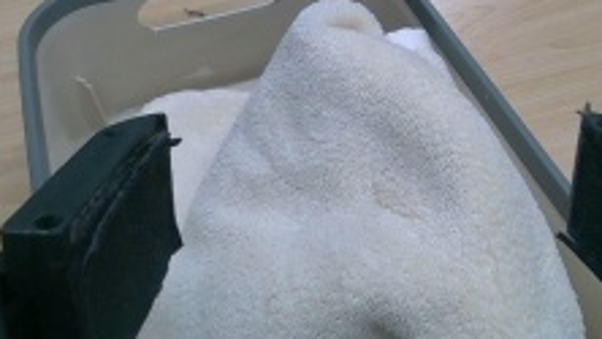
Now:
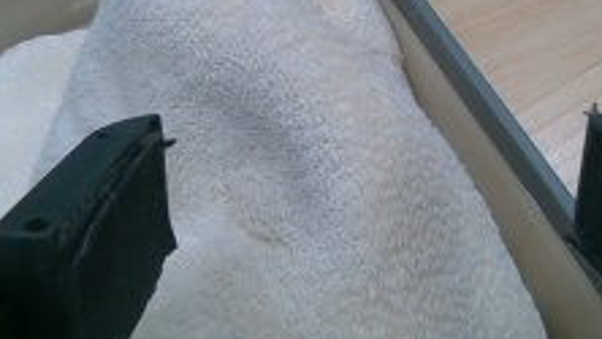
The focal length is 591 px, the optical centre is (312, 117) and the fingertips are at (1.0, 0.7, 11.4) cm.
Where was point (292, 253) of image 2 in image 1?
[427, 222]
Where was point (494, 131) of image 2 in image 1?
[546, 181]
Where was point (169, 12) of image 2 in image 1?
[342, 67]
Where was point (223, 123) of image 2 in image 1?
[375, 141]
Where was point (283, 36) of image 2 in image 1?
[423, 88]
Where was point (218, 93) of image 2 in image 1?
[375, 121]
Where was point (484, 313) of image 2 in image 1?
[547, 285]
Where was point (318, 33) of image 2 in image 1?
[445, 89]
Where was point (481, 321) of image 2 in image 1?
[546, 288]
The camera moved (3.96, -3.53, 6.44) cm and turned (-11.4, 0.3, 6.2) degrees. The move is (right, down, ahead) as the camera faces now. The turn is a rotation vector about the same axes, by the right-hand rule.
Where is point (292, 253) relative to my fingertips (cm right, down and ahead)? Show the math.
Match in image 1: (427, 222)
Lens distortion: small
Corrected for the turn = (427, 222) rotated by (11.4, -0.3, -6.2) degrees = (426, 91)
Disparity in y = 91 - 253 = -162 px
Pixels from centre = 91 - 117 = -26 px
Depth = (focal length * move down - pixels from centre * move ahead) / disparity = (591 * (-3.53) - (-26) * 6.44) / (-162) = (-2086.23 - (-167.44)) / (-162) = -1918.79 / (-162) = 11.8 cm
Right of the camera = (x - centre x) * depth / focal length = (292 - 312) * 11.8 / 591 = -0.4 cm
Down from the camera = (y - centre y) * depth / focal length = (253 - 117) * 11.8 / 591 = 2.7 cm
Offset = (right, down, depth) - fingertips = (-0.4, 2.7, 11.8) - (1.0, 0.7, 11.4) = (-1.4, 2.0, 0.4) cm
Would the fingertips close on that exact spot? no
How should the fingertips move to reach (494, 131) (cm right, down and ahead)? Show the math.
Match in image 1: (546, 181)
Lens distortion: small
Corrected for the turn = (546, 181) rotated by (11.4, -0.3, -6.2) degrees = (542, 38)
Disparity in y = 38 - 131 = -93 px
Pixels from centre = 38 - 117 = -79 px
Depth = (focal length * move down - pixels from centre * move ahead) / disparity = (591 * (-3.53) - (-79) * 6.44) / (-93) = (-2086.23 - (-508.76)) / (-93) = -1577.47 / (-93) = 17.0 cm
Right of the camera = (x - centre x) * depth / focal length = (494 - 312) * 17.0 / 591 = 5.2 cm
Down from the camera = (y - centre y) * depth / focal length = (131 - 117) * 17.0 / 591 = 0.4 cm
Offset = (right, down, depth) - fingertips = (5.2, 0.4, 17.0) - (1.0, 0.7, 11.4) = (4.2, -0.3, 5.6) cm
Would the fingertips close on that exact spot? no
